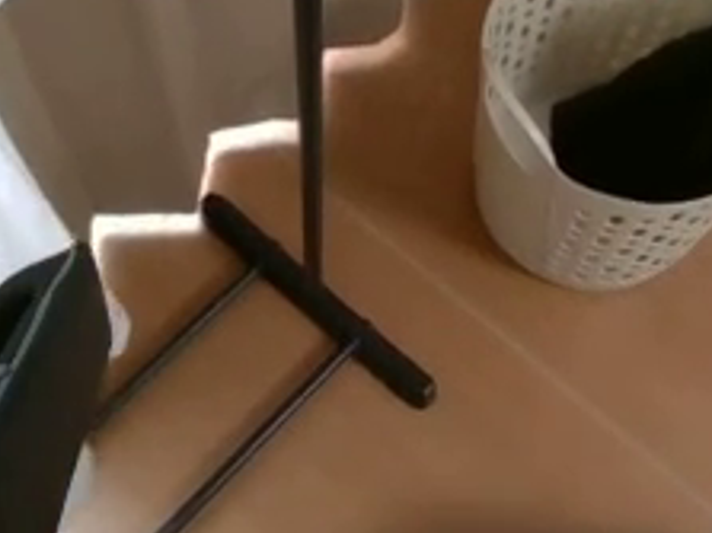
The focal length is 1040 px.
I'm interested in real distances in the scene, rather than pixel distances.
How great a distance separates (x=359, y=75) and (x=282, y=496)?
634 millimetres

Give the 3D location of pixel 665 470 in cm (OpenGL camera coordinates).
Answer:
(39.4, -26.0, -128.0)

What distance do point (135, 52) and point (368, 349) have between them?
45.6 cm

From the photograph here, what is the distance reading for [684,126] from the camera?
125.2 centimetres

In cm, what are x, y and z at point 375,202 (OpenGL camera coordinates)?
(2.8, 8.7, -143.7)

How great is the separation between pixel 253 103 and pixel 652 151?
517 millimetres

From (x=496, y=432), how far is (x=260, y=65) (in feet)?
1.788

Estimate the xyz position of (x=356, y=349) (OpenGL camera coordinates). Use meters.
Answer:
(0.001, -0.106, -1.317)

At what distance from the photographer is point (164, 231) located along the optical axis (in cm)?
141.2

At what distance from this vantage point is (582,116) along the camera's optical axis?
1.418 m

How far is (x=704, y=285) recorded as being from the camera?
4.564ft

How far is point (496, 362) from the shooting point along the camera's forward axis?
1334 mm

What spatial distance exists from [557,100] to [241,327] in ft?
1.821

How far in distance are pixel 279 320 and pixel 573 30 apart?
0.545m

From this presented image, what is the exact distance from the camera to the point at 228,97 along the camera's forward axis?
1.315m

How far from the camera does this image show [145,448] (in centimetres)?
127.7

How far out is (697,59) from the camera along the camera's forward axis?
48.51 inches

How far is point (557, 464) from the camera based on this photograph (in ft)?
4.186
